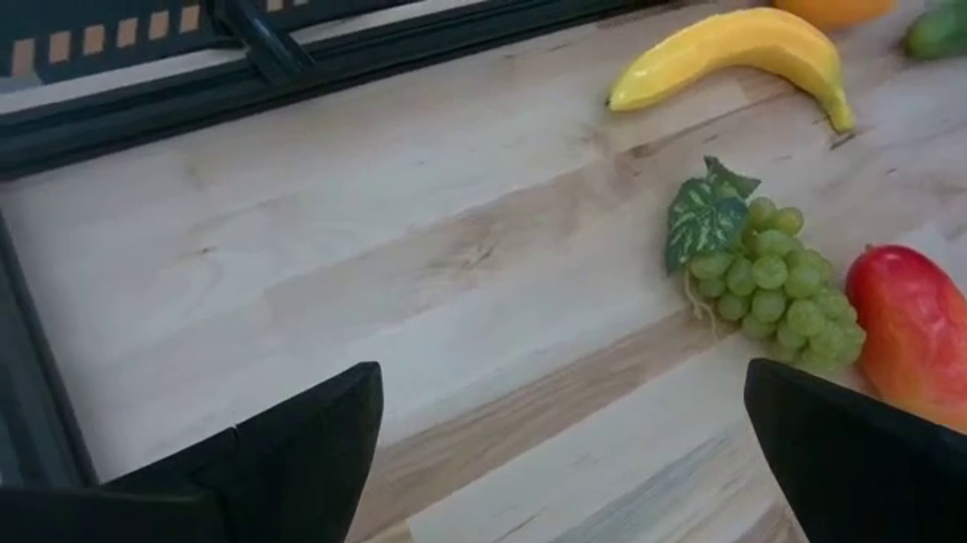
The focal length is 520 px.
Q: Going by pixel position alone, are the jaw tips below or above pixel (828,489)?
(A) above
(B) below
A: A
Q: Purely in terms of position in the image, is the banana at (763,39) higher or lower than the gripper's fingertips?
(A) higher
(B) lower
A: A
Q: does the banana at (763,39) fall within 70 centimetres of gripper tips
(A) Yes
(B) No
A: A
